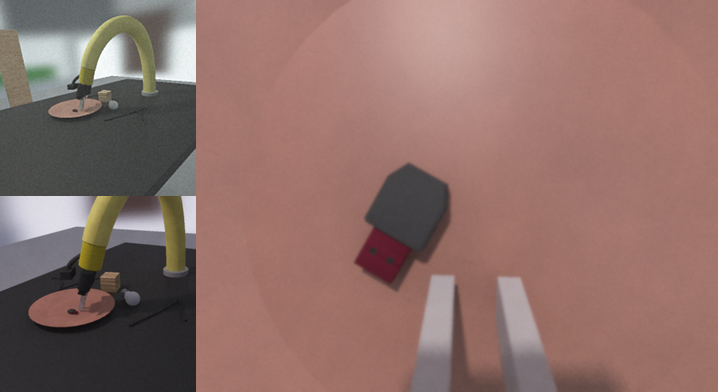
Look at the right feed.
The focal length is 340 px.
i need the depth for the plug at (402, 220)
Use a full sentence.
The plug at (402, 220) has a depth from the camera of 9.2 centimeters.

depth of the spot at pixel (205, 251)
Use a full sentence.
The spot at pixel (205, 251) is at a depth of 10.0 centimeters.

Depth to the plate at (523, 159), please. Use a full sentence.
Measured from the camera, the plate at (523, 159) is 10.0 centimeters away.

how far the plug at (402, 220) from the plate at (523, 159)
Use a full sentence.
distance from the plug at (402, 220) to the plate at (523, 159) is roughly 3.9 centimeters

